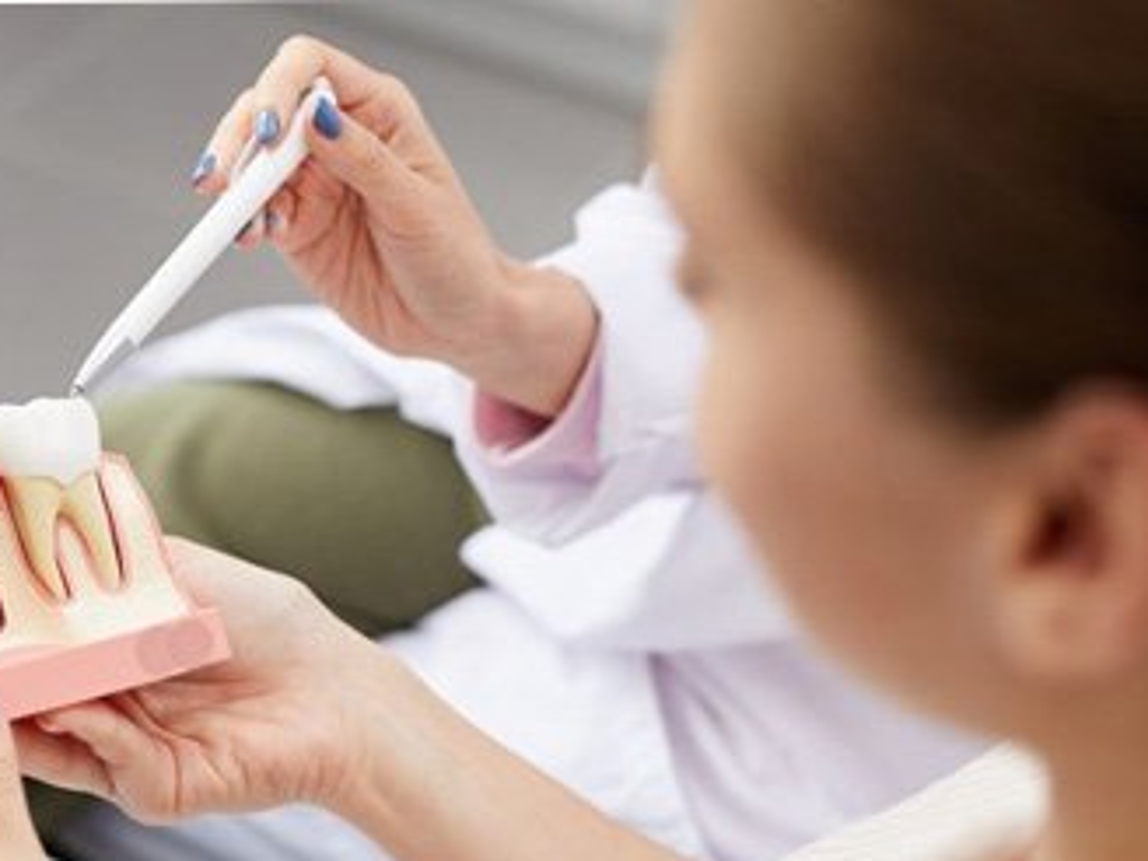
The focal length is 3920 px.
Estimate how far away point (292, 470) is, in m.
1.489
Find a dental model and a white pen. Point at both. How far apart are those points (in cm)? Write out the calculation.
Dental model: at (5, 565), depth ≈ 112.4 cm
White pen: at (204, 243), depth ≈ 115.7 cm
Gap across the image ≈ 11.0 cm
Depth gap = 115.7 − 112.4 = 3.3 cm
Distance = √(gap across the image² + depth gap²) = √(11.0² + 3.3²) = 11.5 cm
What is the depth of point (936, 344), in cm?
78.3
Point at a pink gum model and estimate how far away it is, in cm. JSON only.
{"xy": [8, 666], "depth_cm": 109.2}
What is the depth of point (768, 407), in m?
0.814
